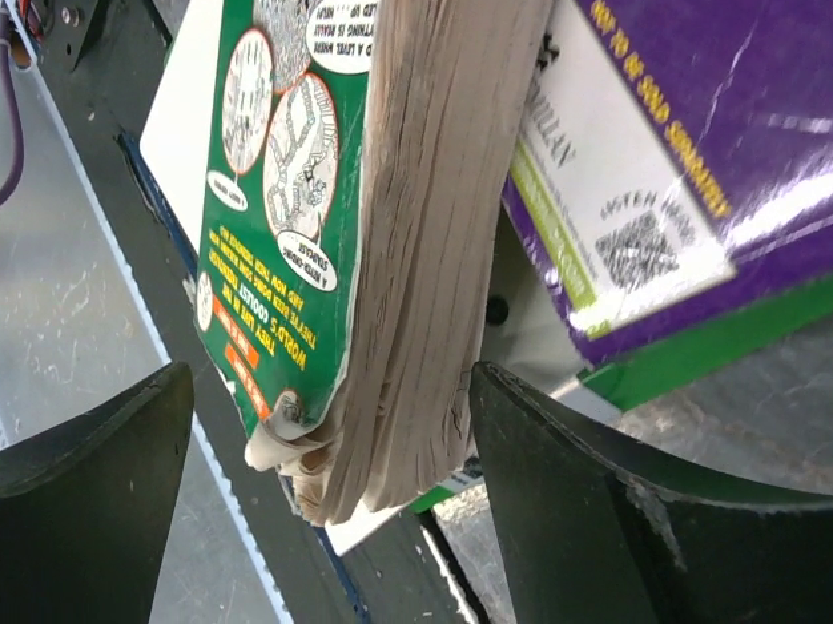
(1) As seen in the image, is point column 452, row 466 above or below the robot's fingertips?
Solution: In the image, point column 452, row 466 is below the robot's fingertips.
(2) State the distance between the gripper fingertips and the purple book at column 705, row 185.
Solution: 9.1 cm in a straight line.
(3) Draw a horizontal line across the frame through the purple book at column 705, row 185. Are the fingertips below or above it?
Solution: The fingertips appear below the purple book at column 705, row 185 in the frame.
